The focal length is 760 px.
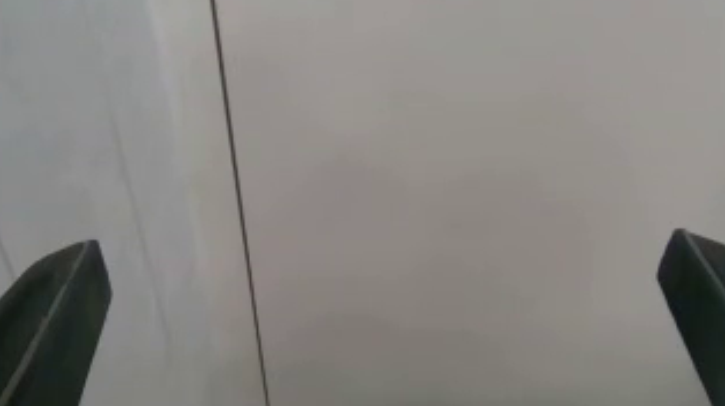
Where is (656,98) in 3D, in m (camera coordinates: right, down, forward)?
(0.166, -0.058, 0.444)

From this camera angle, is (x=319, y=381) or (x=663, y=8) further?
(x=319, y=381)

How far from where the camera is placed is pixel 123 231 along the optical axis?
0.341 m

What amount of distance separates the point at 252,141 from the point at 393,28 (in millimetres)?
106

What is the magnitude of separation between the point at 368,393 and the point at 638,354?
0.215 m

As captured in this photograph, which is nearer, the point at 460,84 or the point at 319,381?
the point at 460,84

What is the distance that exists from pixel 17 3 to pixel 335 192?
26.5cm

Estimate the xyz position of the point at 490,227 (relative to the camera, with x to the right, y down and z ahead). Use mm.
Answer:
(83, 17, 498)

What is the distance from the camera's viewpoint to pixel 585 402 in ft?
2.042

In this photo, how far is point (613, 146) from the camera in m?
0.463

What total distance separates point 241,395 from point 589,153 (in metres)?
0.329

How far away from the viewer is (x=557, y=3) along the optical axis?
0.403 metres

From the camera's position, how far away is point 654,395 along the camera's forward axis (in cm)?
61.9

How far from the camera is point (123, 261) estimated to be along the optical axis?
34.2 centimetres

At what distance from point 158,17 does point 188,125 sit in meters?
0.066

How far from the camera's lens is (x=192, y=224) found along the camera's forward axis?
0.484 meters

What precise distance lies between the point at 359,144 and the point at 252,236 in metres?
0.099

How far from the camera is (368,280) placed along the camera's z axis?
0.526m

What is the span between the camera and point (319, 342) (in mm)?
572

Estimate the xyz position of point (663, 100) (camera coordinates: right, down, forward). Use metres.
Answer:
(0.170, -0.057, 0.444)
